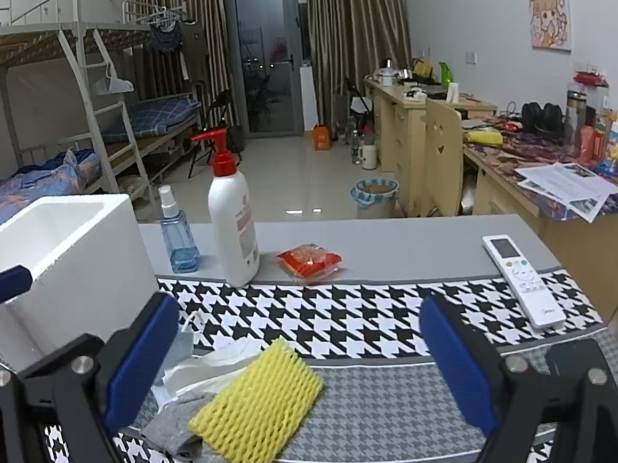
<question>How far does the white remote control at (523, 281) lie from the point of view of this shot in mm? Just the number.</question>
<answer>333</answer>
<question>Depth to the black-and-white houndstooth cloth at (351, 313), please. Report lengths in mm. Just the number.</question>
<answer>357</answer>
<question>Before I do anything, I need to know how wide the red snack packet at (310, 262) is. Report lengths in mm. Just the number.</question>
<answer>72</answer>
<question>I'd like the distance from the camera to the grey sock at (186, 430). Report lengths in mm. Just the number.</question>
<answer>201</answer>
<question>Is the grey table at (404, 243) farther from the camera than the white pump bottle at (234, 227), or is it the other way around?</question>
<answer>grey table</answer>
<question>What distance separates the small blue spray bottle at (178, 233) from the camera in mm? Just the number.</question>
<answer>428</answer>
